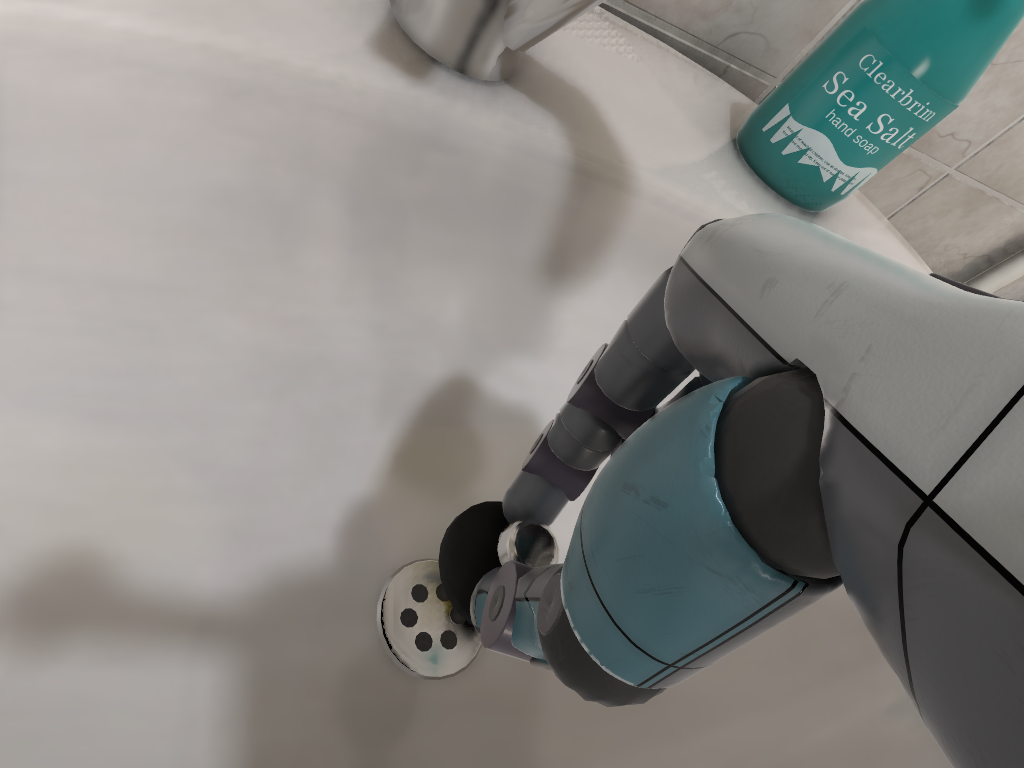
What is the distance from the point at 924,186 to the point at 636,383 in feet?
1.571

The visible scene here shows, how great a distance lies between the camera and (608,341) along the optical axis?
33.1 cm

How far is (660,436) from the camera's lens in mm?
105

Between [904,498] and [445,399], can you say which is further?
[445,399]

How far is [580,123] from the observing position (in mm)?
280

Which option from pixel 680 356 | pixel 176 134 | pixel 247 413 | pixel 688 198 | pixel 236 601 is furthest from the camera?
pixel 688 198

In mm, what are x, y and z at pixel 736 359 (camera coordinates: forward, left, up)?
(114, -38, 4)

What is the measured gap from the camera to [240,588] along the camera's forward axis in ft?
0.781

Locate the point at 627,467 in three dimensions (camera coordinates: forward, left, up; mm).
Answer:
(109, -19, -14)

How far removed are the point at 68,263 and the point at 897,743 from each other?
1.210ft

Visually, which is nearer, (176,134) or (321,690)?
(176,134)

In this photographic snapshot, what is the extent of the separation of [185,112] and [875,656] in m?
0.364

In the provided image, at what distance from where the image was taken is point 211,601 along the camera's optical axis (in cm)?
23.1

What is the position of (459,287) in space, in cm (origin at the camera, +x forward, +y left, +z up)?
(29.3, 2.3, 4.2)

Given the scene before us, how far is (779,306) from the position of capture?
0.346 ft

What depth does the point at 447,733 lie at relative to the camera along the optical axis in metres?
0.249

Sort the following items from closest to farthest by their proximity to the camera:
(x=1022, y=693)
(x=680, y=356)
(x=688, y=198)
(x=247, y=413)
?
(x=1022, y=693)
(x=680, y=356)
(x=247, y=413)
(x=688, y=198)

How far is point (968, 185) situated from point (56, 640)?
646 mm

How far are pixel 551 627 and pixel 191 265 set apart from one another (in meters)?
0.184

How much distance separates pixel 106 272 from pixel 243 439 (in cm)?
7.4

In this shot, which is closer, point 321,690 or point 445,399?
point 321,690

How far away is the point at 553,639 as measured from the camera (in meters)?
0.130

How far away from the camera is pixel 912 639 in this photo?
7.2cm
